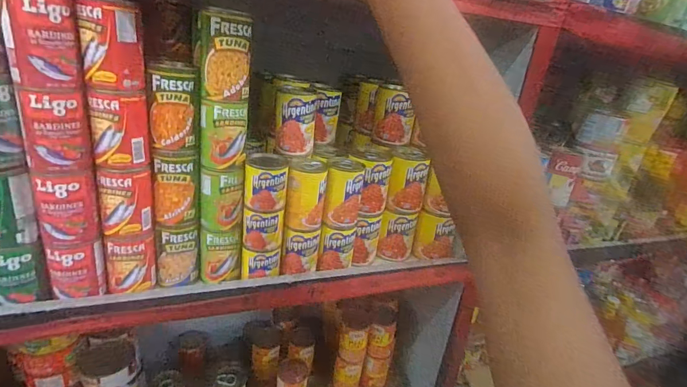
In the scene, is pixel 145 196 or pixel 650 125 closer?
pixel 145 196

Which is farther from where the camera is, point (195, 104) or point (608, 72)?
point (608, 72)

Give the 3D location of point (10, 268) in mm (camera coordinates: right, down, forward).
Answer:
(-342, 77, 386)

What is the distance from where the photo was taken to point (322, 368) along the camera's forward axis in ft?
2.88

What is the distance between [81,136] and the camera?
0.37 metres

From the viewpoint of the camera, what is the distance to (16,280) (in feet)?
1.29

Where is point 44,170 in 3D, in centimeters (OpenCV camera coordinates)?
(-28.8, -2.2, 36.3)

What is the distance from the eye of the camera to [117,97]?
1.211 feet

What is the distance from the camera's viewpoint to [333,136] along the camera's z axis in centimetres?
58.6

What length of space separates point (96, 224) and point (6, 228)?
0.243 feet

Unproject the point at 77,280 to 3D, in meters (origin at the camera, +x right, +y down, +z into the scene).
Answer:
(-0.293, 0.096, 0.415)

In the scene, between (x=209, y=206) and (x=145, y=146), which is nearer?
(x=145, y=146)

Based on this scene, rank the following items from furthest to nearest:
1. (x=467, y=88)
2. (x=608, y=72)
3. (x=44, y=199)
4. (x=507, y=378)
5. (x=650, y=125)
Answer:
(x=608, y=72) > (x=650, y=125) > (x=44, y=199) > (x=507, y=378) > (x=467, y=88)

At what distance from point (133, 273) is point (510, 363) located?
407 mm

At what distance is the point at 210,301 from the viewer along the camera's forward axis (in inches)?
18.39

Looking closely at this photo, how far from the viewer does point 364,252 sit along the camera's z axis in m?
0.58

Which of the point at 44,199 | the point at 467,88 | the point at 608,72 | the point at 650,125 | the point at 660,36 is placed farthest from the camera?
the point at 608,72

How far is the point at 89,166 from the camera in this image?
389mm

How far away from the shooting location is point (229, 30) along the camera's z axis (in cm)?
38.7

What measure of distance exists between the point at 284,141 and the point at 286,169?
0.172 feet

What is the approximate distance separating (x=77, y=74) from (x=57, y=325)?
0.843 feet

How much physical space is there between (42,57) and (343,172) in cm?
32.4

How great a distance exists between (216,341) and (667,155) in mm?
1042
